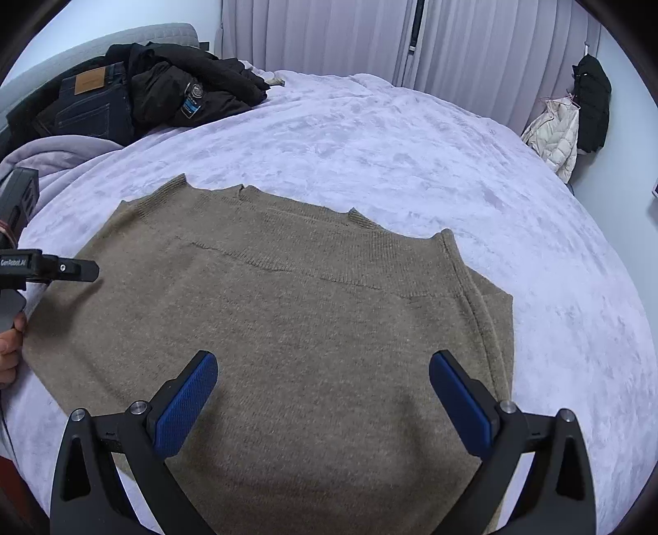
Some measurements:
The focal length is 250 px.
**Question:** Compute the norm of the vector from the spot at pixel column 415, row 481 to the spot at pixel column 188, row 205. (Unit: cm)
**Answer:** About 31.9 cm.

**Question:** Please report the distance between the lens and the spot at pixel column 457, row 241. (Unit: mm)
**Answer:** About 251 mm.

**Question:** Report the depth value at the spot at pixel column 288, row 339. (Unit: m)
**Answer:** About 0.161 m.

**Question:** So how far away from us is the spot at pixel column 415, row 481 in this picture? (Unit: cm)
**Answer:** About 10.1 cm.

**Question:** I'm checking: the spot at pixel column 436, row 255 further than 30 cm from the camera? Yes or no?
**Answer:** No.

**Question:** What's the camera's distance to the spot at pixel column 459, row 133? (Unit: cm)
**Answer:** About 51.6 cm.

